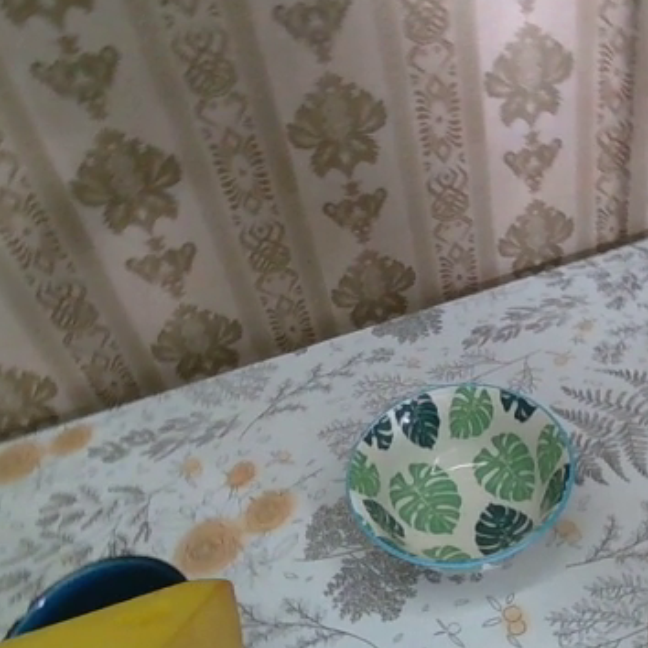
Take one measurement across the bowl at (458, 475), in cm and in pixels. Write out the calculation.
Real size ≈ 12.2 cm
Edge pixels: (360, 526), (560, 426)
Size in pixels = √((560 − 360)² + (526 − 426)²) = 224 px
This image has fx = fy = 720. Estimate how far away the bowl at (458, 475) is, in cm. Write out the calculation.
Depth = focal length × real size ÷ size in pixels = 720 × 12.2 ÷ 224 = 39.2 cm
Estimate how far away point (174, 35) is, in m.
0.417
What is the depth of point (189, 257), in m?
0.502
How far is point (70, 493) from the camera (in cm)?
47.8
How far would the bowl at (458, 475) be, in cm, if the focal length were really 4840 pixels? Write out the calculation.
Depth = focal length × real size ÷ size in pixels = 4840 × 12.2 ÷ 224 = 263.6 cm
